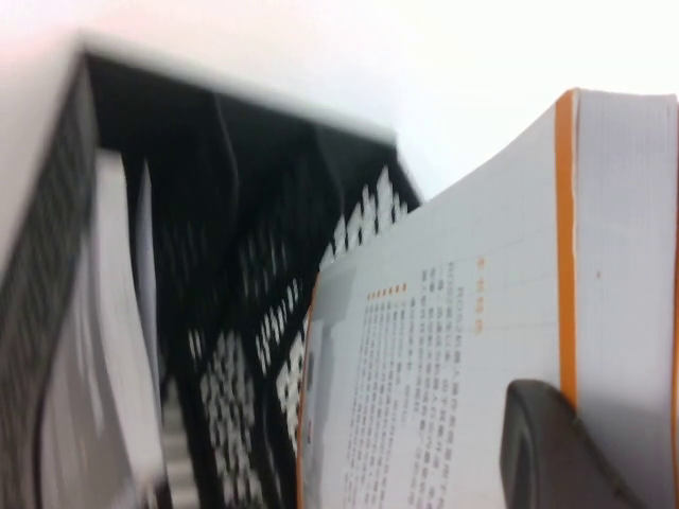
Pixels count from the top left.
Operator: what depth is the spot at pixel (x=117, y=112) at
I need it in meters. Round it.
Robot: 0.39 meters
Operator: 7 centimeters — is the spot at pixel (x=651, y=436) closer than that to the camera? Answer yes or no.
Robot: No
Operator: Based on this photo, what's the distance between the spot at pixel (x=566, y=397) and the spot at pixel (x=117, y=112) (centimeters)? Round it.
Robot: 34 centimeters
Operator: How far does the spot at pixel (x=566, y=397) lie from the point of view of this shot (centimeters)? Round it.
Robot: 11 centimeters
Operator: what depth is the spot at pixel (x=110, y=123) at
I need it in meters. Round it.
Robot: 0.39 meters
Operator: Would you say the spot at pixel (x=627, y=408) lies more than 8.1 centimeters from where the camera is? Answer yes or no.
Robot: Yes
